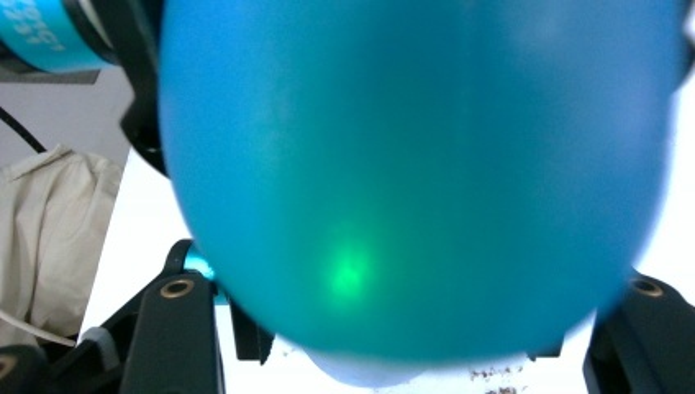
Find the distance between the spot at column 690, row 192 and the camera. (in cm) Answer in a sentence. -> From where the picture was taken, the spot at column 690, row 192 is about 24.3 cm away.
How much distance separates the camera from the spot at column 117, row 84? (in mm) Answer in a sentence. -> The distance from the camera to the spot at column 117, row 84 is 1159 mm.
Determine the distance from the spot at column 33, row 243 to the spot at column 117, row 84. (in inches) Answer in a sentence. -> Measured point to point, the spot at column 33, row 243 and the spot at column 117, row 84 are 40.0 in apart.
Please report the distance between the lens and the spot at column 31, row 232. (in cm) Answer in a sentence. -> The estimated depth of the spot at column 31, row 232 from the camera is 34.6 cm.
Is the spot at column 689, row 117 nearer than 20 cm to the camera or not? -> nope
